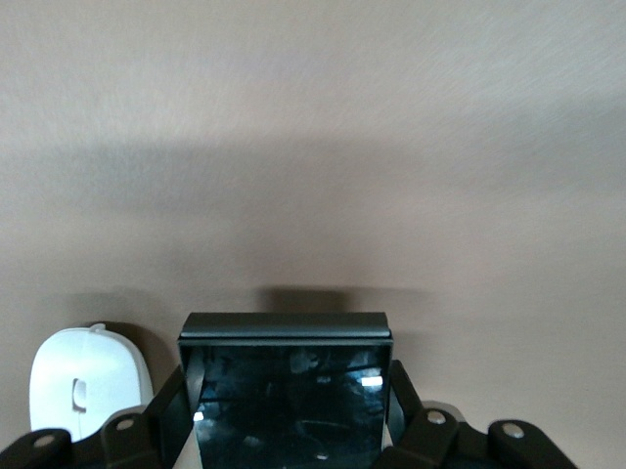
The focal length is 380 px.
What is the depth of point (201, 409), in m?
0.133
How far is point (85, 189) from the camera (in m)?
0.166
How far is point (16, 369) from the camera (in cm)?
20.0
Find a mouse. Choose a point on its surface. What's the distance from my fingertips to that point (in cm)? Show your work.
Where the fingertips would meet: pixel (290, 373), depth ≈ 16.4 cm
Mouse: pixel (90, 375), depth ≈ 17.4 cm
Forward = object depth - fingertip depth = 17.4 - 16.4 = 1.0 cm
Right of the fingertips ≈ -9.3 cm
Down from the fingertips ≈ 0.5 cm
Straight-line distance = √(forward² + right² + down²) = √(1.0² + (-9.3)² + 0.5²) = 9.4 cm
